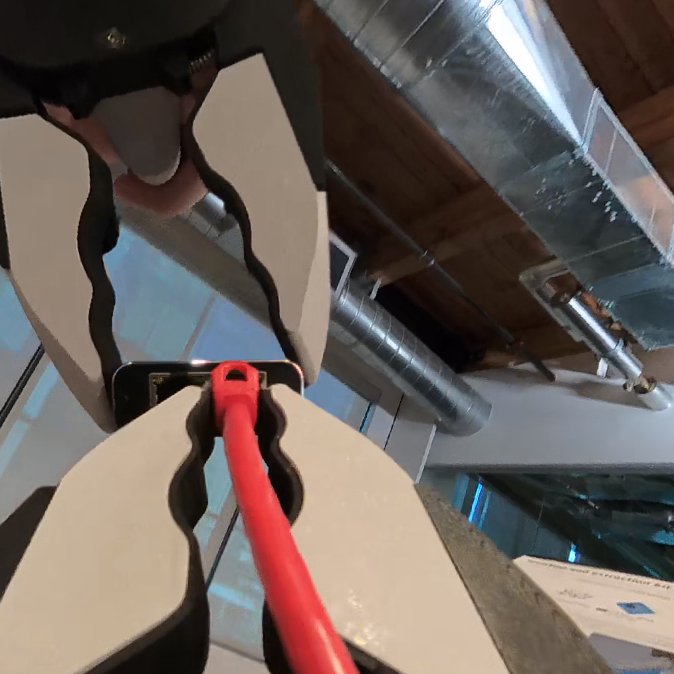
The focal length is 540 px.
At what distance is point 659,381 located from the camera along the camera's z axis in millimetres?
3145

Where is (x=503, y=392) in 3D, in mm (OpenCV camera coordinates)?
(1062, 428, 3836)

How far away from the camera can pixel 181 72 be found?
0.513 feet

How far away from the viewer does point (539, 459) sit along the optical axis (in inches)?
130.22

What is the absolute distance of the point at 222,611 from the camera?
3.089 meters

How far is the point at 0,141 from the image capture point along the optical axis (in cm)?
14.3

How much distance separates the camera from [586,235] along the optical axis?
2296mm

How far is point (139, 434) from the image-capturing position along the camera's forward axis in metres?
0.101

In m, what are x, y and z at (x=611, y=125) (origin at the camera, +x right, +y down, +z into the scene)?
(0.886, -0.671, 2.161)

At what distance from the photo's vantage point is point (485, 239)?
300.7cm

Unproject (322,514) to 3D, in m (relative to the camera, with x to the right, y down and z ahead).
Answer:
(-0.003, 0.030, 0.086)

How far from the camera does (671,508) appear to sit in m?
4.017
